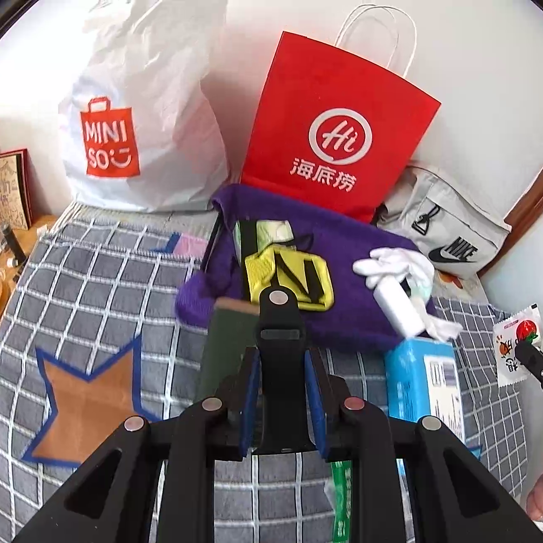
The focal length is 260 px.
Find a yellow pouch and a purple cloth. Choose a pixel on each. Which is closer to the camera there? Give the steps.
Yellow pouch: at (302, 272), depth ≈ 30.6 cm
Purple cloth: at (348, 331), depth ≈ 26.9 cm
Compare the depths: 26.9 < 30.6
Closer to the camera: purple cloth
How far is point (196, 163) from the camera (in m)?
0.28
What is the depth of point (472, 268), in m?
0.46
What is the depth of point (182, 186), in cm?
29.2
